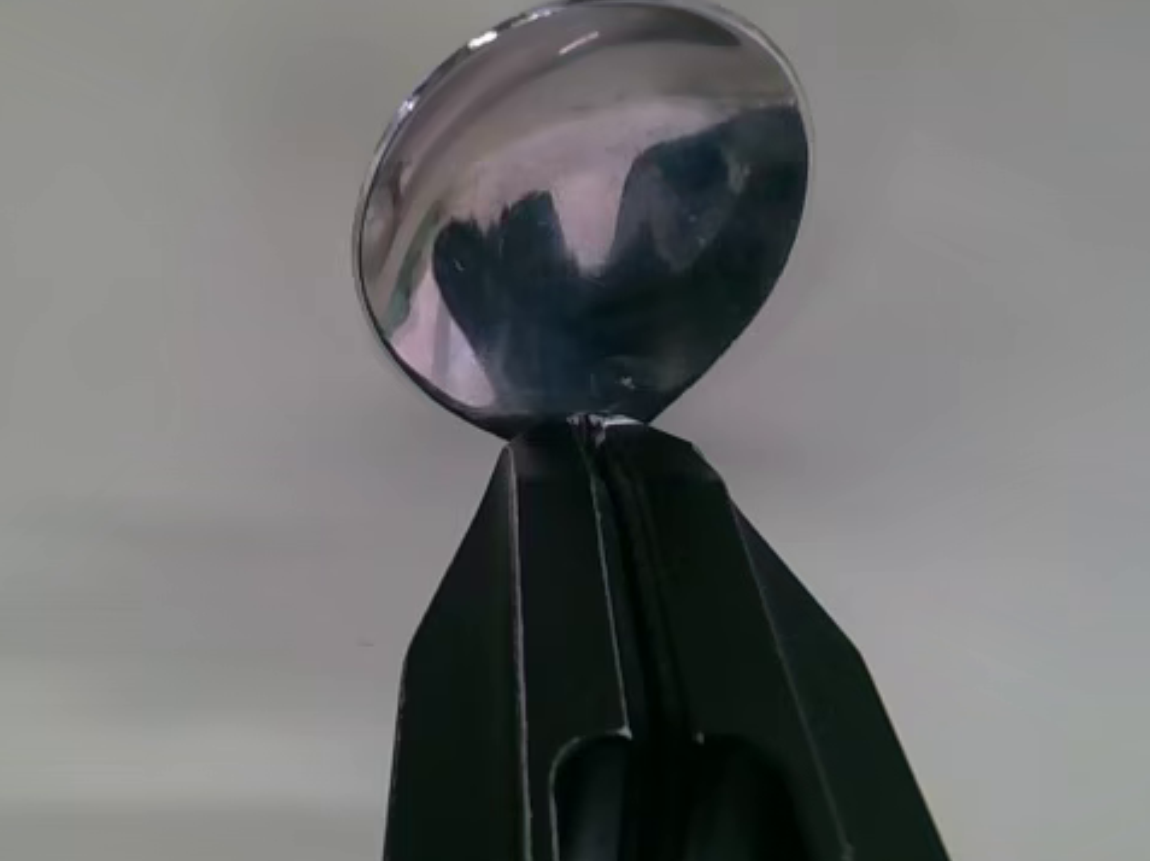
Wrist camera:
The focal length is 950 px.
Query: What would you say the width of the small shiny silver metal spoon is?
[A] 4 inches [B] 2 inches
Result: [B] 2 inches
